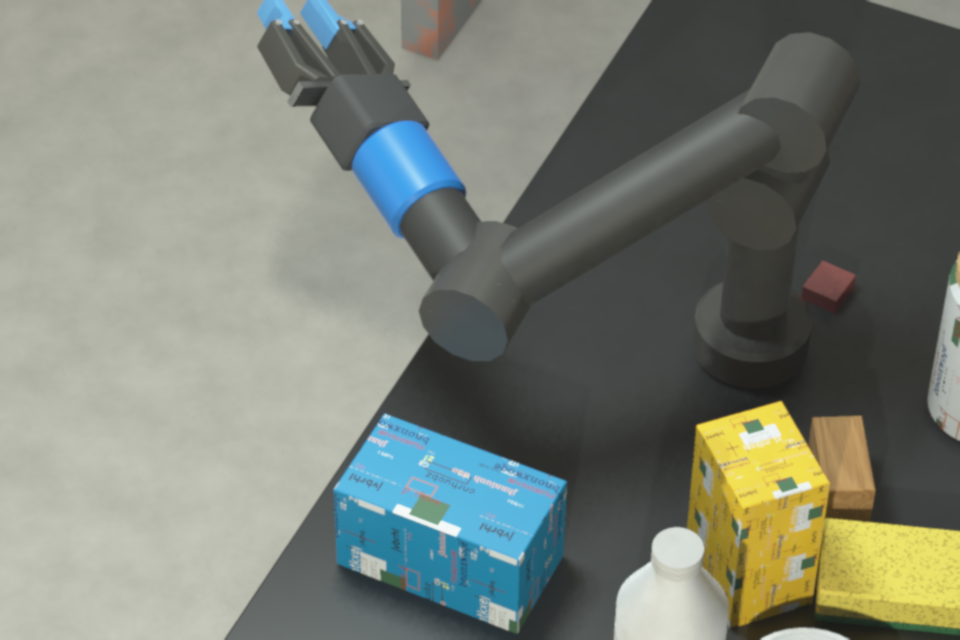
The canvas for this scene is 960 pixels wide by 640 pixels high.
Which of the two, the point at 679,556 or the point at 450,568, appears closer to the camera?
the point at 679,556

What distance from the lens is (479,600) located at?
1.85m

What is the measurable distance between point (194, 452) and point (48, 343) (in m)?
0.21

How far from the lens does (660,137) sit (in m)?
2.18

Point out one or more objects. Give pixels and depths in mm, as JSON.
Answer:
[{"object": "block", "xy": [844, 466], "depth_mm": 1906}]

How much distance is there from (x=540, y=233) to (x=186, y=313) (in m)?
1.18

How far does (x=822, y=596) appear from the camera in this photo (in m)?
1.85

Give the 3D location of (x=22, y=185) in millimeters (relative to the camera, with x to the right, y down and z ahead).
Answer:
(-490, -144, 3091)

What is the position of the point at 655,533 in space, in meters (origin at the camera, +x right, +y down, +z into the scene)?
(0.117, 0.142, 1.918)

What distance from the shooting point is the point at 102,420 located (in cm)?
286.6

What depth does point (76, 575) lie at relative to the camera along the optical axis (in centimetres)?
273.3

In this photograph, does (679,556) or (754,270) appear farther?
(754,270)

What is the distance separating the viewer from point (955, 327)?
6.252ft

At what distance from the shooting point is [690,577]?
1.67m

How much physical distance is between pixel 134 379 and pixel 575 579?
109.8 centimetres

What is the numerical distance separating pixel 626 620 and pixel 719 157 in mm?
315

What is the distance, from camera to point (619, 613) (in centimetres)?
171.0
